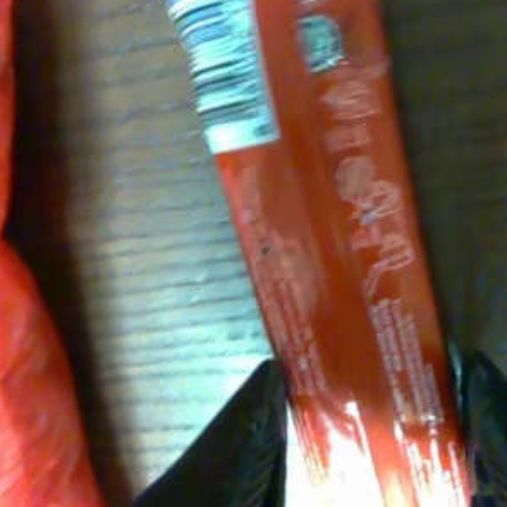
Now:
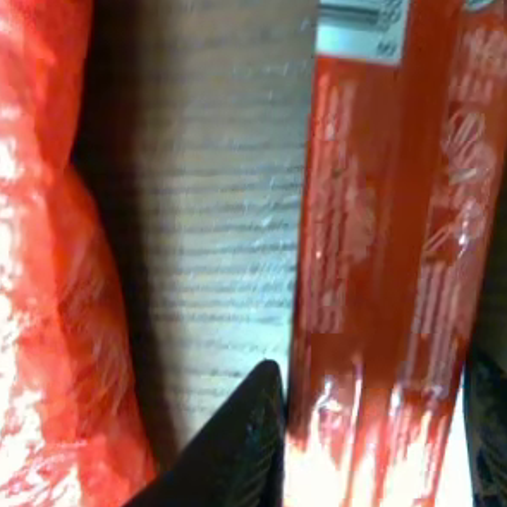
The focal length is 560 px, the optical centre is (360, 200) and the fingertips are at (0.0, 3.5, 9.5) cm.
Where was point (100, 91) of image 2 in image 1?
[30, 171]
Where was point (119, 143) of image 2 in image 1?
[52, 217]
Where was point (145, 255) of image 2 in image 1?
[88, 322]
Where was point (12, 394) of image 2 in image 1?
out of view
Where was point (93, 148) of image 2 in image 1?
[27, 225]
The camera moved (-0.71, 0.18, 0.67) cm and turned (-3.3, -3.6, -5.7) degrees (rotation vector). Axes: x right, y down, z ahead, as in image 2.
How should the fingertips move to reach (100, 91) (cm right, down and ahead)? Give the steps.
Match in image 1: (30, 171)
Lens distortion: small
With the camera's turn undone = (30, 171) rotated by (3.3, 3.6, 5.7) degrees = (80, 110)
Disparity in x = 80 - 100 = -20 px
Pixels from centre = 80 - 360 = -280 px
Depth = (focal length * move right - pixels from centre * move ahead) / disparity = (560 * (-0.71) - (-280) * 0.67) / (-20) = (-397.6 - (-187.6)) / (-20) = -210 / (-20) = 10.5 cm
Right of the camera = (x - centre x) * depth / focal length = (100 - 360) * 10.5 / 560 = -4.9 cm
Down from the camera = (y - centre y) * depth / focal length = (91 - 200) * 10.5 / 560 = -2.0 cm
Offset = (right, down, depth) - fingertips = (-4.9, -2.0, 10.5) - (0.0, 3.5, 9.5) = (-4.9, -5.5, 1.0) cm
Between the fingers? no
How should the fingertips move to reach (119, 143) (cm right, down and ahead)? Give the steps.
Match in image 1: (52, 217)
Lens distortion: small
With the camera's turn undone = (52, 217) rotated by (3.3, 3.6, 5.7) degrees = (97, 157)
Disparity in x = 97 - 119 = -22 px
Pixels from centre = 97 - 360 = -263 px
Depth = (focal length * move right - pixels from centre * move ahead) / disparity = (560 * (-0.71) - (-263) * 0.67) / (-22) = (-397.6 - (-176.21)) / (-22) = -221.39 / (-22) = 10.1 cm
Right of the camera = (x - centre x) * depth / focal length = (119 - 360) * 10.1 / 560 = -4.3 cm
Down from the camera = (y - centre y) * depth / focal length = (143 - 200) * 10.1 / 560 = -1.0 cm
Offset = (right, down, depth) - fingertips = (-4.3, -1.0, 10.1) - (0.0, 3.5, 9.5) = (-4.3, -4.5, 0.6) cm
Between the fingers? no
